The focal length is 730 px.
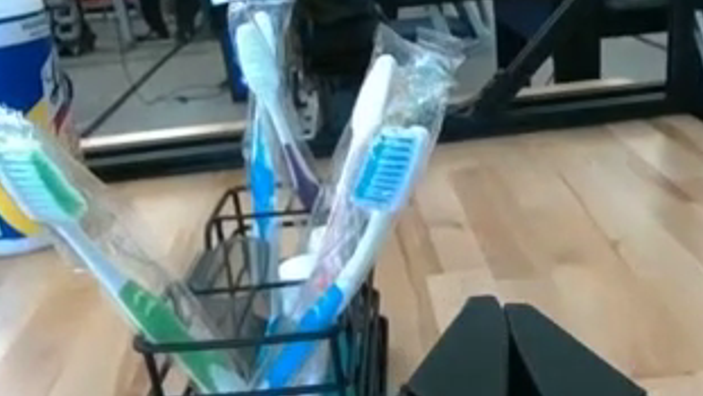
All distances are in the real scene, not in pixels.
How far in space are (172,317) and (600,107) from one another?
0.620 m

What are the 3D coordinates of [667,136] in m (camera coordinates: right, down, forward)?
(0.321, -0.062, 0.712)

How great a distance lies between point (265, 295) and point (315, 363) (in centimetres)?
3.9

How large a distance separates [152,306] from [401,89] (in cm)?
11.6

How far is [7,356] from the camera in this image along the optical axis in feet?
1.609

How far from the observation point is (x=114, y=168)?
80.0cm

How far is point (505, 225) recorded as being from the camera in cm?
56.8

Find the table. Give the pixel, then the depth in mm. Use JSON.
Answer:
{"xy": [699, 288], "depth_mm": 443}

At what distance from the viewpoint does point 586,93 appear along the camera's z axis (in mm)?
820

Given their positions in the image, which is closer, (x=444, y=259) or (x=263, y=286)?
(x=263, y=286)

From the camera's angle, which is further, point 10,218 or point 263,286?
point 10,218

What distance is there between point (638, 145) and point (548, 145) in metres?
0.090

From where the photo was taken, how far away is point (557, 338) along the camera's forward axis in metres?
0.090

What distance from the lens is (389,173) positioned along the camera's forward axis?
24.0cm

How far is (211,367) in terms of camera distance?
0.943ft

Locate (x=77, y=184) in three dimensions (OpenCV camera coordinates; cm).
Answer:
(-8.7, -0.4, 24.7)

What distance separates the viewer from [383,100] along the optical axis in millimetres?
247
